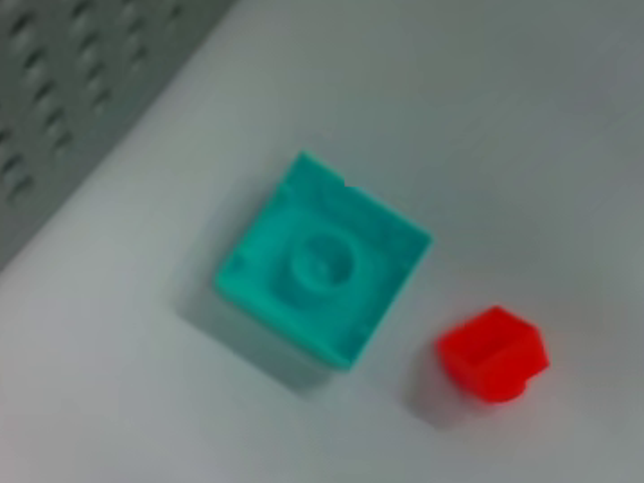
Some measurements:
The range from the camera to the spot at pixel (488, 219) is 23.2 centimetres.
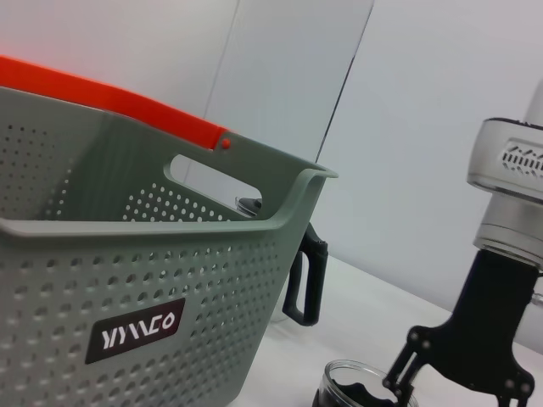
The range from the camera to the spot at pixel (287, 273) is 37.9 centimetres.
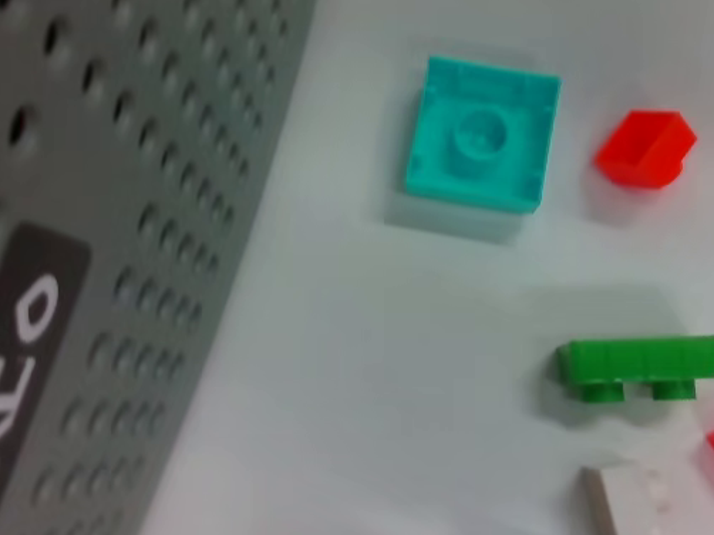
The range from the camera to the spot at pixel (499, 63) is 21.6 centimetres.
